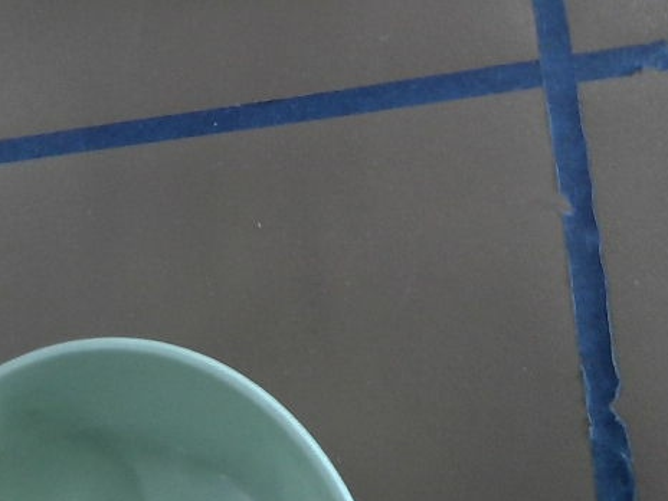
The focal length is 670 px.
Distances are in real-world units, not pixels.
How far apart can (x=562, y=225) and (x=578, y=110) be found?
0.04 m

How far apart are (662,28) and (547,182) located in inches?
2.38

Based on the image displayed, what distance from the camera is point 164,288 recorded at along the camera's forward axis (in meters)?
0.22

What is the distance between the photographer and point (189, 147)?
232 mm

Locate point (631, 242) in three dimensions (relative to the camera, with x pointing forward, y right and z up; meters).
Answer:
(0.191, 0.084, 0.002)

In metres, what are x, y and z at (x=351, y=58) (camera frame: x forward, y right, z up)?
(0.228, 0.006, 0.065)

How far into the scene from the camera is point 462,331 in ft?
0.64

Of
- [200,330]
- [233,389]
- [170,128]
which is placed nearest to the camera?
[233,389]

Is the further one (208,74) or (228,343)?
(208,74)

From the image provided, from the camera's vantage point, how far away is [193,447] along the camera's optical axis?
184mm

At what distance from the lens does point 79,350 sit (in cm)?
15.5

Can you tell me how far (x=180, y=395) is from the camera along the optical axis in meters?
0.17

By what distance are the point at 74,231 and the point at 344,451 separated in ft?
0.40

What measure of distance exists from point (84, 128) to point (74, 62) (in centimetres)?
2.9

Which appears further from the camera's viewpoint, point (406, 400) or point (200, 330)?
point (200, 330)

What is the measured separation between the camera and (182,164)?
0.23 m

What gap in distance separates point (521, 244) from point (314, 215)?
0.06 meters

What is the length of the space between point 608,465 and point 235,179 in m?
0.14

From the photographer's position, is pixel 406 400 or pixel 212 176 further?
pixel 212 176

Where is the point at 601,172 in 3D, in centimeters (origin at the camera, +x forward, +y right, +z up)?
(19.8, 7.9, 2.3)

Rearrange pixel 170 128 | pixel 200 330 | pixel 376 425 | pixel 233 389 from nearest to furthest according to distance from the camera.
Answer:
pixel 233 389, pixel 376 425, pixel 200 330, pixel 170 128

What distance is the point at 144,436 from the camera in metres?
0.18

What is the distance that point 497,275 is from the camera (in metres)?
0.20
